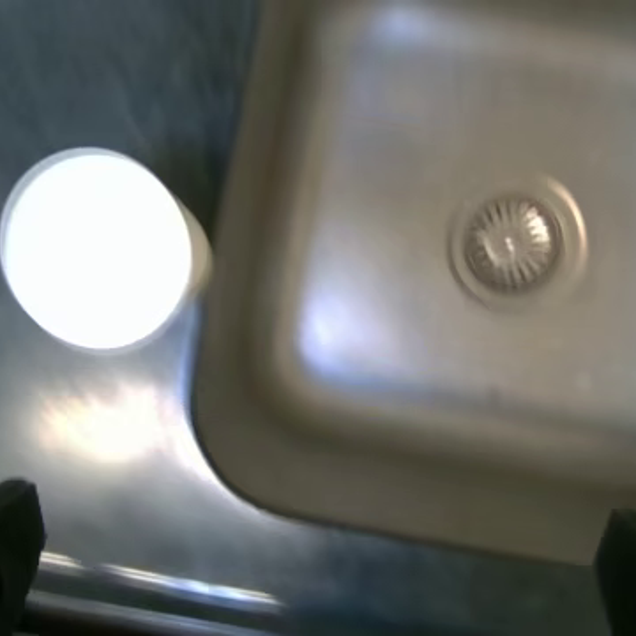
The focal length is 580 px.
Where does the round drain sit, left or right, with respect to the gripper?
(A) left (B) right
B
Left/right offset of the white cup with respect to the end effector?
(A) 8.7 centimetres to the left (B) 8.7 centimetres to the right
A
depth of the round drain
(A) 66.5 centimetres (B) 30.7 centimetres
B
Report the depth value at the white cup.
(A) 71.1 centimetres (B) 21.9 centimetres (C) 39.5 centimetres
B
